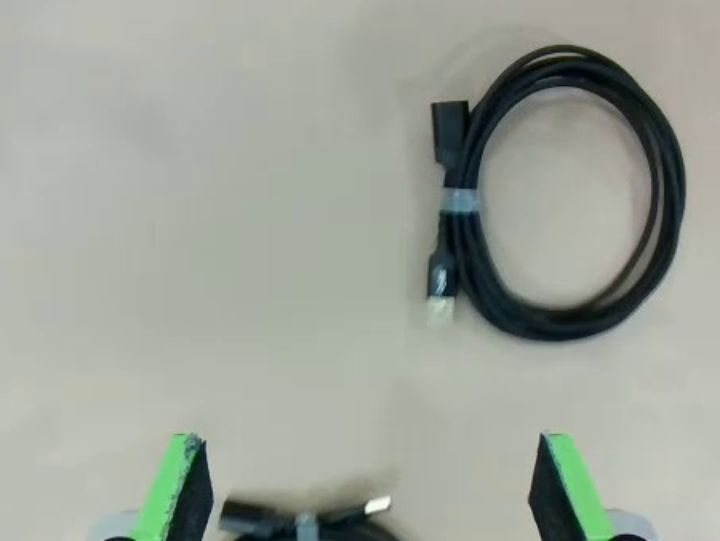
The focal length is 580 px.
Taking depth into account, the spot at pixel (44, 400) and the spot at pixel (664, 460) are 380 millimeters apart.
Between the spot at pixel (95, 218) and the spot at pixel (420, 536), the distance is 257 millimeters.
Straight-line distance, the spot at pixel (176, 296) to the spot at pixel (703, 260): 299 millimeters.
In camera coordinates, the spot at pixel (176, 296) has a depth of 289 millimeters.
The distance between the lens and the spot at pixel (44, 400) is 291 millimeters.
